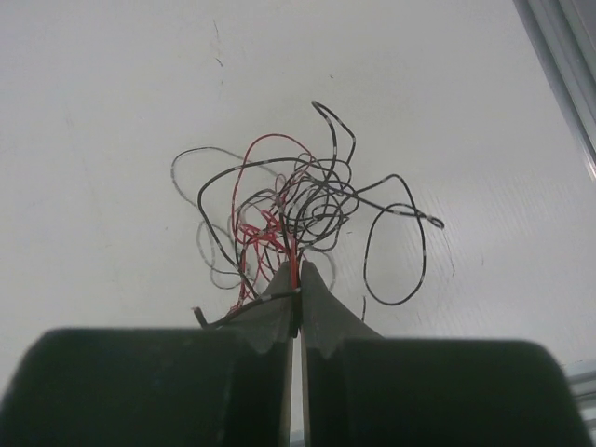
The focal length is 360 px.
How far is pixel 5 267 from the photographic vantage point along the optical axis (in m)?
0.48

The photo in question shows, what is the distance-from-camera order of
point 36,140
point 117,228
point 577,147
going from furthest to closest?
point 36,140
point 117,228
point 577,147

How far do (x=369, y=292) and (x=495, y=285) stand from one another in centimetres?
11.9

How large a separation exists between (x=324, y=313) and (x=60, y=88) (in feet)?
1.75

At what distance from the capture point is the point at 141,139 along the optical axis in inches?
17.17

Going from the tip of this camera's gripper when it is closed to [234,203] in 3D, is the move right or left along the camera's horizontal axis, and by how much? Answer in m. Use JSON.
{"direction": "left", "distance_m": 0.071}

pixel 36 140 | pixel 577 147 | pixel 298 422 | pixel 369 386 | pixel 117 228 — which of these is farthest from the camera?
pixel 36 140

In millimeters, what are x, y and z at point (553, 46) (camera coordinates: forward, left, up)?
(343, -242, 174)

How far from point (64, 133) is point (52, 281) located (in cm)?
19.2

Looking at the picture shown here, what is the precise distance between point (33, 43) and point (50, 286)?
32.3 cm

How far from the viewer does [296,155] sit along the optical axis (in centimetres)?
38.9

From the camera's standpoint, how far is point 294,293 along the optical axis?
0.10 metres

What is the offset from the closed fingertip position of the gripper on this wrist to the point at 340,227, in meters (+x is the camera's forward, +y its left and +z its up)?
(0.227, -0.044, 0.018)

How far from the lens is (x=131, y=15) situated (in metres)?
0.44

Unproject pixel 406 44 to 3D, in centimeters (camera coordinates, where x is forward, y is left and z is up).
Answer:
(36.3, -10.8, 18.6)

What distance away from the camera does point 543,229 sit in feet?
1.09

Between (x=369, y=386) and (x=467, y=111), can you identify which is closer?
(x=369, y=386)

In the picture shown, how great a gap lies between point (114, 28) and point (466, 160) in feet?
1.46

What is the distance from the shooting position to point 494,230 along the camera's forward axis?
0.34m

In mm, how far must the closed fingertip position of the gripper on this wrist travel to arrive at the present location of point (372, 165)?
247

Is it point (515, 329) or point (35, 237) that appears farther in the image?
point (35, 237)

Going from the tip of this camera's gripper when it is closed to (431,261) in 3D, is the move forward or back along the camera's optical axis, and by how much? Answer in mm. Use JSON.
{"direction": "forward", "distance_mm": 206}

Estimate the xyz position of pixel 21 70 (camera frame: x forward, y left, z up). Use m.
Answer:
(0.482, 0.371, 0.212)

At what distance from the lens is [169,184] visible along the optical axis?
0.43 meters

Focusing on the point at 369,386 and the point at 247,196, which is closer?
the point at 369,386

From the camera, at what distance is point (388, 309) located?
0.36m

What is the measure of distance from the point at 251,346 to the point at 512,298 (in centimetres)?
36.5
